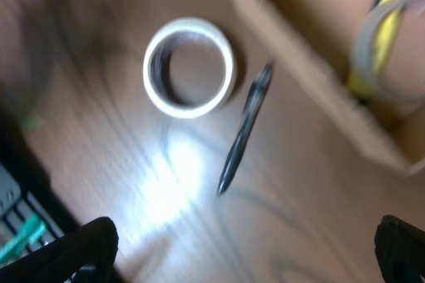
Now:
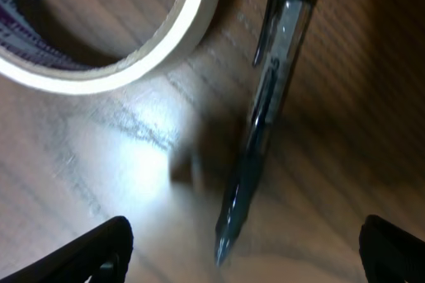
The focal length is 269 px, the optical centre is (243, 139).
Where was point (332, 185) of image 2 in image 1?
[269, 166]
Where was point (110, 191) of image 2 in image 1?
[178, 159]
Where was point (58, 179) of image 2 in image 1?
[158, 151]
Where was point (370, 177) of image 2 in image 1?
[285, 164]
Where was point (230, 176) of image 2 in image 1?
[228, 157]
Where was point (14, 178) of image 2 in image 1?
[140, 148]
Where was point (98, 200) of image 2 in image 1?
[172, 162]
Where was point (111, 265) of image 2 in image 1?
on the gripper
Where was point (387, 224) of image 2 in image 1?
on the gripper
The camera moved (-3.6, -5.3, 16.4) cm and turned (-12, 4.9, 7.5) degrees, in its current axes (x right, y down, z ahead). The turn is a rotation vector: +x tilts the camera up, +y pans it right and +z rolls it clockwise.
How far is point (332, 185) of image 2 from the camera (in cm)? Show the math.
In image 1: (269, 166)
Lens distortion: small
With the camera's turn undone = (269, 166) rotated by (12, -4.9, -7.5) degrees = (246, 107)
Disparity in x = 246 - 332 = -86 px
Pixels from centre = 246 - 243 = 3 px
Depth = (focal length * move right - pixels from centre * move ahead) / disparity = (269 * (-3.6) - 3 * 16.4) / (-86) = (-968.4 - 49.2) / (-86) = -1017.6 / (-86) = 11.8 cm
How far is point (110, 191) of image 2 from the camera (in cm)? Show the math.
In image 1: (178, 159)
Lens distortion: small
With the camera's turn undone = (178, 159) rotated by (12, -4.9, -7.5) degrees = (152, 112)
Disparity in y = 112 - 191 = -79 px
Pixels from centre = 112 - 139 = -27 px
Depth = (focal length * move down - pixels from centre * move ahead) / disparity = (269 * (-5.3) - (-27) * 16.4) / (-79) = (-1425.7 - (-442.8)) / (-79) = -982.9 / (-79) = 12.4 cm
